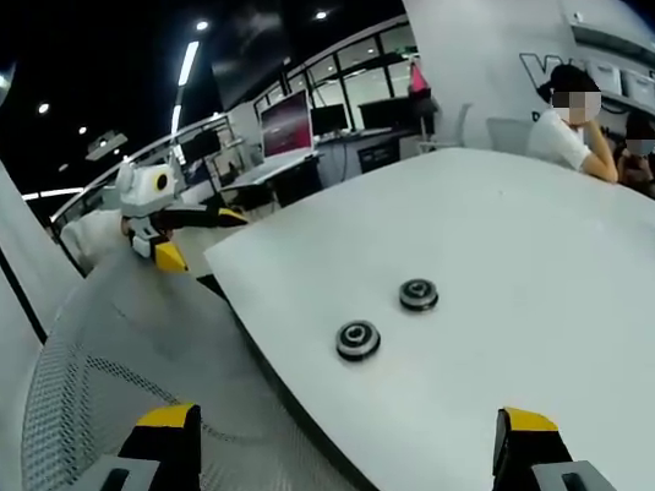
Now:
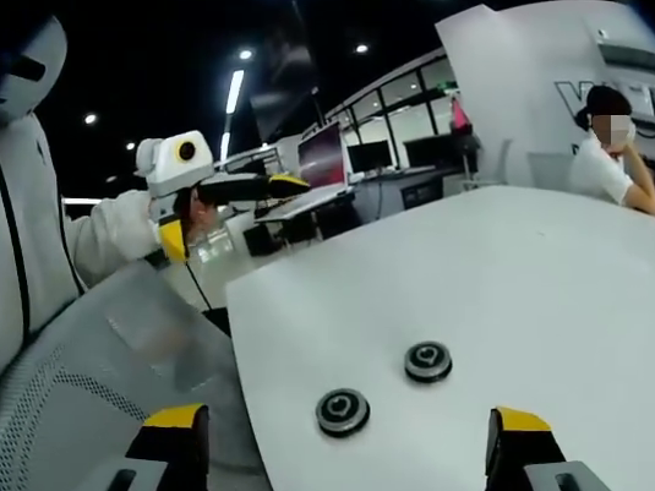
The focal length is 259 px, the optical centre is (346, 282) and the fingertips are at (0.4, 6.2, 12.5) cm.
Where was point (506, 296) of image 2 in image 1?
[476, 244]
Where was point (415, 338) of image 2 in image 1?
[405, 276]
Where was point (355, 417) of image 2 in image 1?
[369, 343]
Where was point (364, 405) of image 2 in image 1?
[375, 333]
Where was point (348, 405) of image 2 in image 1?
[363, 333]
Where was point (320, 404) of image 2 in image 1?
[338, 333]
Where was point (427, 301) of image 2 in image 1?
[408, 248]
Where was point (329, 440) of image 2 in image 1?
[347, 364]
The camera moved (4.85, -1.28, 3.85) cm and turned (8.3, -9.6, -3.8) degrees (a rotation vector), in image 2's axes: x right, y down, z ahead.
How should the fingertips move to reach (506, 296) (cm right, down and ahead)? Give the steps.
Match in image 1: (476, 244)
Lens distortion: too large to triangulate
Estimated depth: about 28.3 cm
Right of the camera: about 20.3 cm
Down from the camera: about 1.8 cm
From the fingertips = (right, down, depth) - fingertips = (20.3, 1.8, 28.3) - (0.4, 6.2, 12.5) = (19.9, -4.4, 15.8) cm
Would the fingertips close on that exact spot? no
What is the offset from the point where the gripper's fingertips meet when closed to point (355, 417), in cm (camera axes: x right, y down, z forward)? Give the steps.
Match in image 1: (369, 343)
Lens distortion: noticeable, but triangulation still works here
With the camera's turn undone = (369, 343) rotated by (-8.3, 9.6, 3.8) degrees = (410, 390)
Disparity in x = 410 - 355 = 55 px
Pixels from centre = 410 - 346 = 64 px
Depth = (focal length * move right - pixels from centre * move ahead) / disparity = (259 * 4.85 - 64 * 3.85) / 55 = (1256.15 - 246.4) / 55 = 1009.75 / 55 = 18.4 cm
Right of the camera: about 0.7 cm
Down from the camera: about 10.6 cm
From the fingertips = (right, down, depth) - fingertips = (0.7, 10.6, 18.4) - (0.4, 6.2, 12.5) = (0.3, 4.4, 5.9) cm
Would the fingertips close on that exact spot? no
